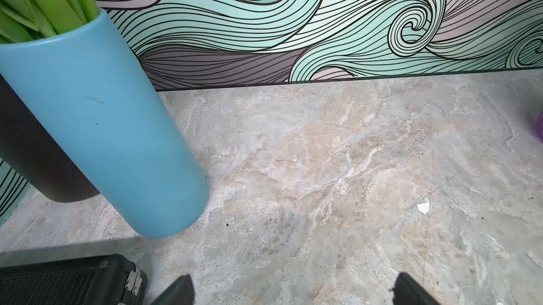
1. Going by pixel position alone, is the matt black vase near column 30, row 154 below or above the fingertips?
above
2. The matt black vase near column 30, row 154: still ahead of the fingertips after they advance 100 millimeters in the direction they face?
yes
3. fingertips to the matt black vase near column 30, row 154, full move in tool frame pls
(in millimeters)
left: 302, down: 31, forward: 170
